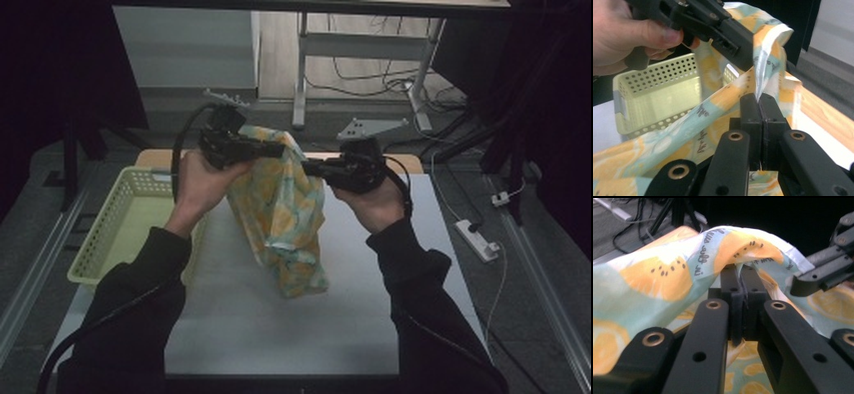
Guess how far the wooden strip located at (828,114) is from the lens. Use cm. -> 44.9
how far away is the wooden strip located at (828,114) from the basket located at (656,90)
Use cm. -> 49.0
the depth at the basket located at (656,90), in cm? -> 54.6
